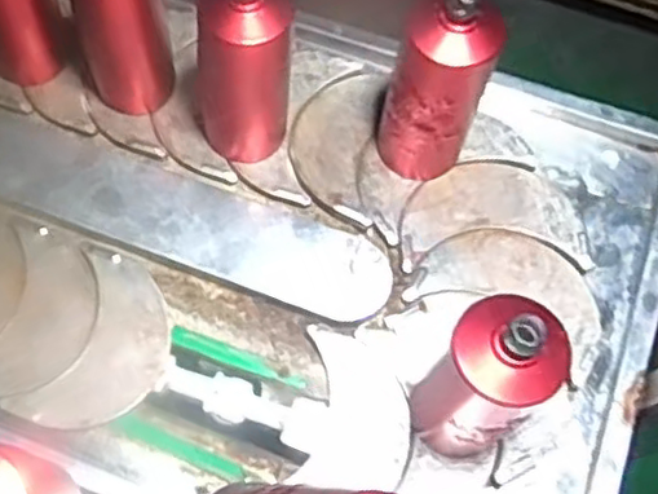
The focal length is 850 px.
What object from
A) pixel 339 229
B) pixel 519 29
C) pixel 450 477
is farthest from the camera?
pixel 519 29

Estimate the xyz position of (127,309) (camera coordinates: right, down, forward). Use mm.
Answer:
(-187, 58, 773)

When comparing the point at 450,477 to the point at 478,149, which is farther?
the point at 478,149

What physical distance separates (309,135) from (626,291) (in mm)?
336

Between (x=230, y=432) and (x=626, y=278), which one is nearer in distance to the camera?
(x=230, y=432)

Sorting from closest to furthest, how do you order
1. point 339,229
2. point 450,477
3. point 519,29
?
point 450,477 < point 339,229 < point 519,29

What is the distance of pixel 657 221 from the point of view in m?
0.850

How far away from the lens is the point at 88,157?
0.825m

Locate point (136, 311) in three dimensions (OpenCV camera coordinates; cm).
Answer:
(-17.8, 5.9, 77.2)

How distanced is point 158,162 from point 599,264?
438 mm

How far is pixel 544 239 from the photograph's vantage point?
0.839m

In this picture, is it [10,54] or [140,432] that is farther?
[10,54]

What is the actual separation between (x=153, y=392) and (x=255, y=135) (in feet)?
0.876

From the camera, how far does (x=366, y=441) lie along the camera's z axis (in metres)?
0.743

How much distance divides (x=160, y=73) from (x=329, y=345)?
1.045ft

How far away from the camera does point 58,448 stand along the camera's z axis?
708 mm

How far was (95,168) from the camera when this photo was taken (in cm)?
81.9

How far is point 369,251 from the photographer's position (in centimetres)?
82.1

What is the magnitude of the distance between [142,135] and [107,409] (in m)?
0.283

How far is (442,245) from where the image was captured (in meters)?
0.826

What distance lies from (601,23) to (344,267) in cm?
118.0

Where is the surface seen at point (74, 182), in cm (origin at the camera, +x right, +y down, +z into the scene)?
(-24.8, -6.2, 81.5)

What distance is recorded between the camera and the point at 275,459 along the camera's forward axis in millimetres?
733
